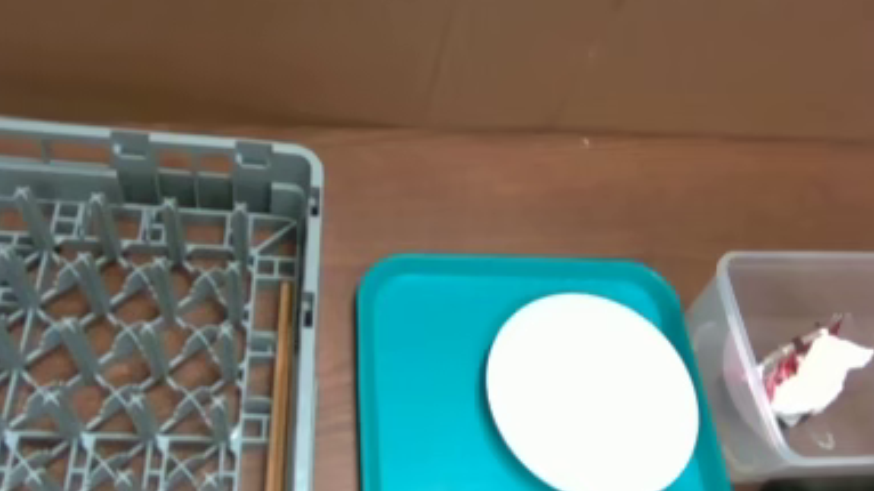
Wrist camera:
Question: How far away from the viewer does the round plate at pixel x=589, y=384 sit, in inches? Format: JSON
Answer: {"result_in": 25.2}

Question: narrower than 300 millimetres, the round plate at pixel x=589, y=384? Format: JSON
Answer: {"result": true}

